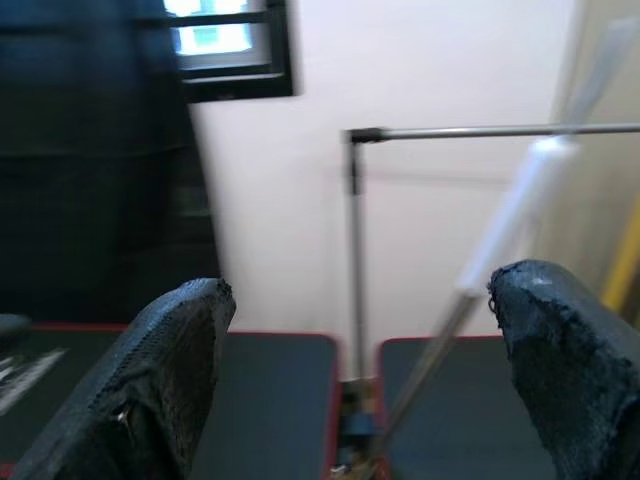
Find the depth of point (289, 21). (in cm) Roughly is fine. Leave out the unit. 71
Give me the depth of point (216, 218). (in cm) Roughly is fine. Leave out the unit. 81
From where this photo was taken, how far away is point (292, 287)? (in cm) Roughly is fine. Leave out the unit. 91
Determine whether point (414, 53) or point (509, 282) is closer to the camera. point (509, 282)
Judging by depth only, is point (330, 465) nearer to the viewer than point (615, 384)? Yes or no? no
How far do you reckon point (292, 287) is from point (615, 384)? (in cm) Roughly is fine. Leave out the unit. 86
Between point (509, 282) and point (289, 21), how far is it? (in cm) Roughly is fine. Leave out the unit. 74
